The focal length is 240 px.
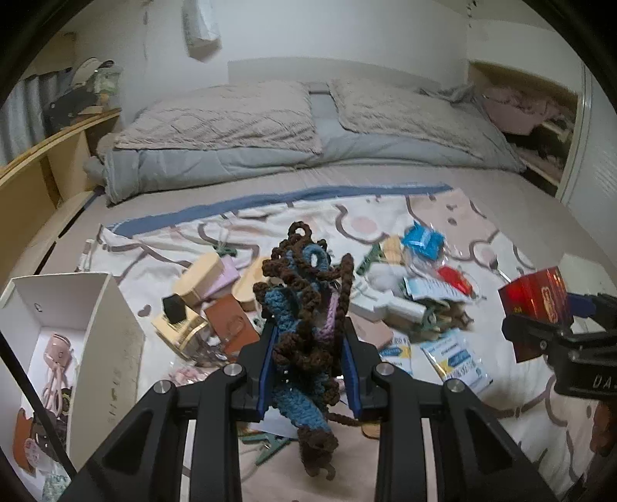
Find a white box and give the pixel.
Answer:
(95,309)

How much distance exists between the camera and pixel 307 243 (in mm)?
124

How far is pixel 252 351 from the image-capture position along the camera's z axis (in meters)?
0.087

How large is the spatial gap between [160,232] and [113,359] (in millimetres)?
290

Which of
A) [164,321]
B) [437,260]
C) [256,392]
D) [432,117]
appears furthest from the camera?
[432,117]

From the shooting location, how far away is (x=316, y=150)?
0.687 meters

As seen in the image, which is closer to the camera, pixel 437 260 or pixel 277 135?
pixel 437 260

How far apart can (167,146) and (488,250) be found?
880 millimetres

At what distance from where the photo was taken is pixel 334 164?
733 mm

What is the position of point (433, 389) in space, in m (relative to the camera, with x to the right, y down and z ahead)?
(0.045, 0.044, 0.066)

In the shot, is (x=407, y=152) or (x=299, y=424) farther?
(x=407, y=152)

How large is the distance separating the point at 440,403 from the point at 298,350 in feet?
0.198

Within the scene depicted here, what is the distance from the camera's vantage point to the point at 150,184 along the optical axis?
0.581 m

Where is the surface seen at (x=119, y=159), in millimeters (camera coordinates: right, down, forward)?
(-569, -321, 500)

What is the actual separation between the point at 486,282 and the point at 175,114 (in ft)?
3.070

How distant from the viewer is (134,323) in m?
0.240

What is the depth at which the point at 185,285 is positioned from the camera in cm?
29.8

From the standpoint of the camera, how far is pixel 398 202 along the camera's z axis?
47.8 cm
